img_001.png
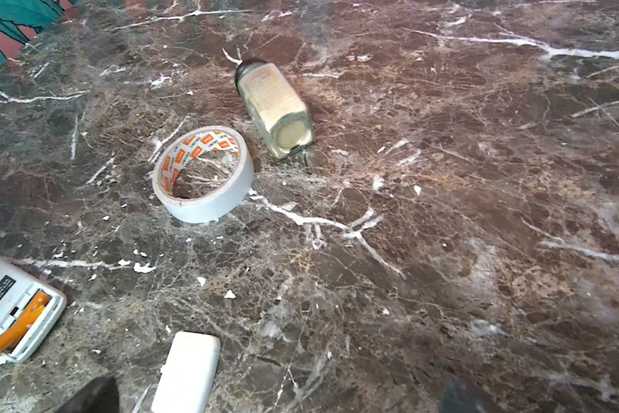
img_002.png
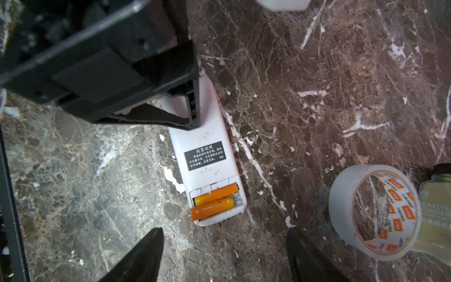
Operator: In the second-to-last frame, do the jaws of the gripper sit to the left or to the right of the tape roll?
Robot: Right.
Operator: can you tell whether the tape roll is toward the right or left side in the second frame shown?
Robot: Right.
